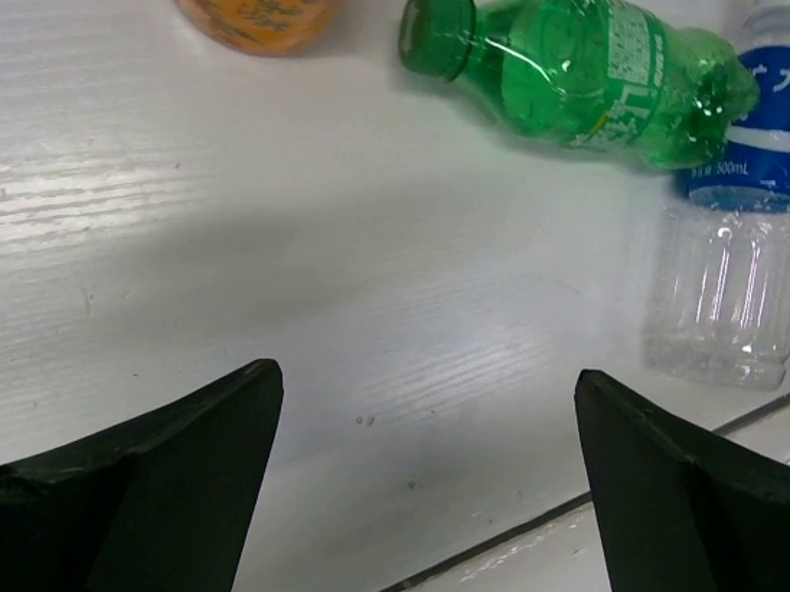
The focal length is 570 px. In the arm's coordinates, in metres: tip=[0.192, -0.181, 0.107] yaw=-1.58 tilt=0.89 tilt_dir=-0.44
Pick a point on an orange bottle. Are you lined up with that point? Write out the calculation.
Orange bottle: at (264, 9)
Where the gripper would land if lowered straight down: (328, 333)
Gap right in the image: about -0.031 m
Gap up in the image: about 0.107 m
Image right, in the arm's axes = (cos(yaw), sin(yaw)) = (cos(-1.58), sin(-1.58)) = (-0.009, -1.000)
Image up, in the arm's axes = (-sin(yaw), cos(yaw)) = (1.000, -0.009)
Move = gap right * image right + gap up * image up = -0.031 * (-0.009, -1.000) + 0.107 * (1.000, -0.009) = (0.107, 0.030) m
Target = tip + move = (0.192, -0.181) + (0.107, 0.030) = (0.299, -0.151) m
Length of the move = sqrt(0.107^2 + 0.030^2) = 0.111 m
Lined up (within 0.02 m)? 0.111 >= 0.02, so no
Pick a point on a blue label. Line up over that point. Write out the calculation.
Blue label: at (776, 146)
Where the gripper would land if lowered straight down: (328, 333)
Gap right in the image: about 0.195 m
Gap up in the image: about 0.085 m
Image right, in the arm's axes = (cos(yaw), sin(yaw)) = (cos(-1.58), sin(-1.58)) = (-0.009, -1.000)
Image up, in the arm's axes = (-sin(yaw), cos(yaw)) = (1.000, -0.009)
Move = gap right * image right + gap up * image up = 0.195 * (-0.009, -1.000) + 0.085 * (1.000, -0.009) = (0.083, -0.196) m
Target = tip + move = (0.192, -0.181) + (0.083, -0.196) = (0.275, -0.377) m
Length of the move = sqrt(0.083^2 + (-0.196)^2) = 0.213 m
Already lined up (within 0.02 m)? 0.213 >= 0.02, so no
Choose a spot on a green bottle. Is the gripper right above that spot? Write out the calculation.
Green bottle: at (578, 69)
Where the gripper would land if lowered straight down: (328, 333)
Gap right in the image: about 0.080 m
Gap up in the image: about 0.102 m
Image right, in the arm's axes = (cos(yaw), sin(yaw)) = (cos(-1.58), sin(-1.58)) = (-0.009, -1.000)
Image up, in the arm's axes = (-sin(yaw), cos(yaw)) = (1.000, -0.009)
Move = gap right * image right + gap up * image up = 0.080 * (-0.009, -1.000) + 0.102 * (1.000, -0.009) = (0.101, -0.081) m
Target = tip + move = (0.192, -0.181) + (0.101, -0.081) = (0.293, -0.262) m
Length of the move = sqrt(0.101^2 + (-0.081)^2) = 0.129 m
Lined up (within 0.02 m)? 0.129 >= 0.02, so no
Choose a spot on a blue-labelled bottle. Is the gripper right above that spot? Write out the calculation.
Blue-labelled bottle: at (725, 301)
Where the gripper would land if lowered straight down: (328, 333)
Gap right in the image: about 0.202 m
Gap up in the image: about 0.011 m
Image right, in the arm's axes = (cos(yaw), sin(yaw)) = (cos(-1.58), sin(-1.58)) = (-0.009, -1.000)
Image up, in the arm's axes = (-sin(yaw), cos(yaw)) = (1.000, -0.009)
Move = gap right * image right + gap up * image up = 0.202 * (-0.009, -1.000) + 0.011 * (1.000, -0.009) = (0.009, -0.202) m
Target = tip + move = (0.192, -0.181) + (0.009, -0.202) = (0.201, -0.383) m
Length of the move = sqrt(0.009^2 + (-0.202)^2) = 0.202 m
Lined up (within 0.02 m)? 0.202 >= 0.02, so no
